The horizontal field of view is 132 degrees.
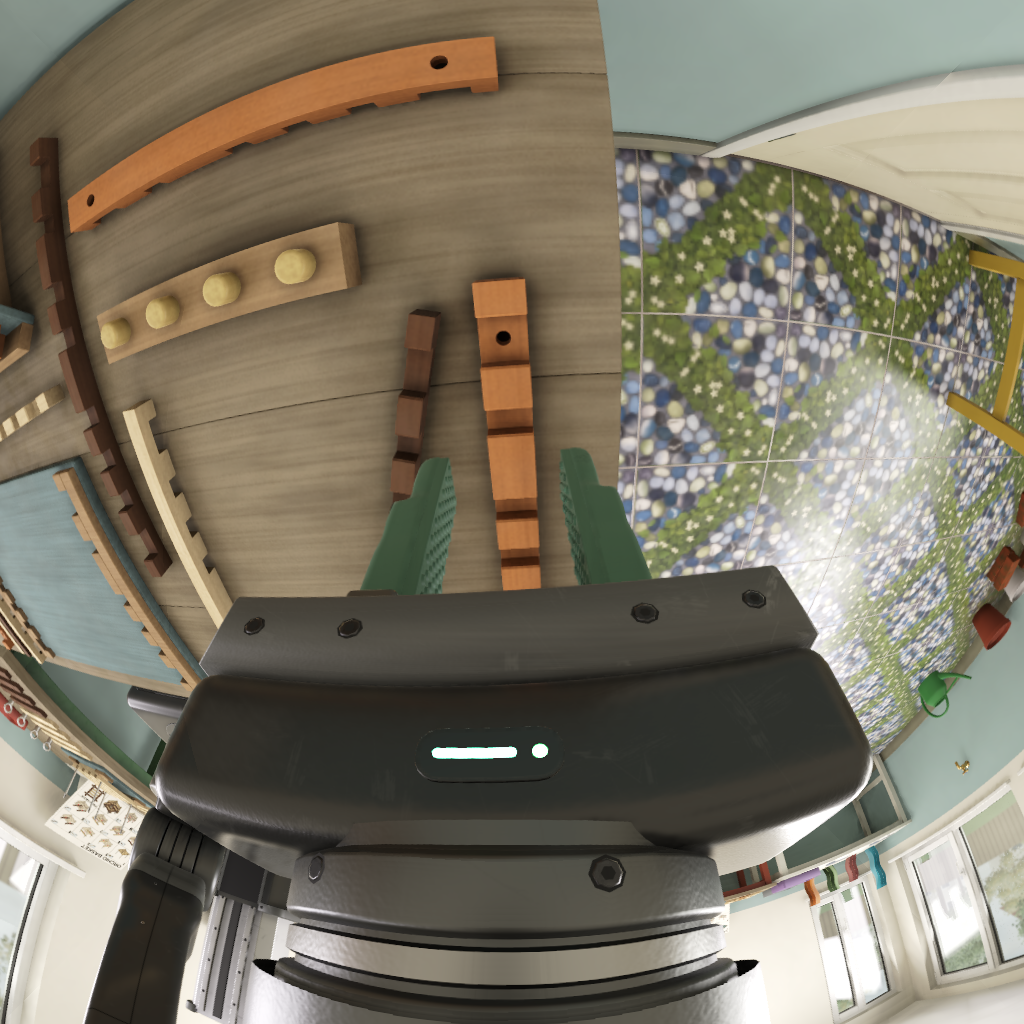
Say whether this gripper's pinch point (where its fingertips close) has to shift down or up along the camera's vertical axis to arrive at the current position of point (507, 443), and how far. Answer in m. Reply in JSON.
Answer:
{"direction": "up", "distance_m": 0.019}

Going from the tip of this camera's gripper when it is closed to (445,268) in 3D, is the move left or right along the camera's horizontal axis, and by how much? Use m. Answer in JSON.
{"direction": "left", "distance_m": 0.028}

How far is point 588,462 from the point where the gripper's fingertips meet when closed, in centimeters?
3.3

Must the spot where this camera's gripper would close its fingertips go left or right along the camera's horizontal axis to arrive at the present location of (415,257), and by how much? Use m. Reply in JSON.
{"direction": "left", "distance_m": 0.042}

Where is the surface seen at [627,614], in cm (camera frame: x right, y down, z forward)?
(1.9, 1.7, 7.1)

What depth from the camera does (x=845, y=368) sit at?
0.95 m

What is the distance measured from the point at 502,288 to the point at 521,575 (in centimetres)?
15.4

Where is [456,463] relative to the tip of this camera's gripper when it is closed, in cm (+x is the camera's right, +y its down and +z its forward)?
(-2.7, -1.3, 7.0)

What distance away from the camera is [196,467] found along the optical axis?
231 millimetres

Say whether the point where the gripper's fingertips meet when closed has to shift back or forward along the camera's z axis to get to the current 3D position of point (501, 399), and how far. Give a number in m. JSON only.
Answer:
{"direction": "forward", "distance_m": 0.033}

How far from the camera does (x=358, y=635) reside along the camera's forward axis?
0.232ft

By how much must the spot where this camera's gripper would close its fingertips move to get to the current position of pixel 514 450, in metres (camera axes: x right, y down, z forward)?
(0.003, -0.016, 0.047)

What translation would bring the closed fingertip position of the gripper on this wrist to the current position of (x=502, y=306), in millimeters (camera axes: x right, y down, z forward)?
(-2, -73, 10)

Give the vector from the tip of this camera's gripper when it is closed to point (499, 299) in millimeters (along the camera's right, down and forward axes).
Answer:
(-3, -76, 8)

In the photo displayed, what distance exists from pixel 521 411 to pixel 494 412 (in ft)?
0.04

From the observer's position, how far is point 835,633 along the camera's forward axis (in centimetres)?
155.8

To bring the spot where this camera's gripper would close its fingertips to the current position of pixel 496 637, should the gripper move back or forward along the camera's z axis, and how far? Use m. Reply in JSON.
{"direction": "back", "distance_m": 0.094}

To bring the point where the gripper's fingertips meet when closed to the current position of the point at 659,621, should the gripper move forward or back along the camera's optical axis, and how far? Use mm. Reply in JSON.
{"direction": "back", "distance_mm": 95}

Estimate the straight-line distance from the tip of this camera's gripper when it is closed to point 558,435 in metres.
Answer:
0.07
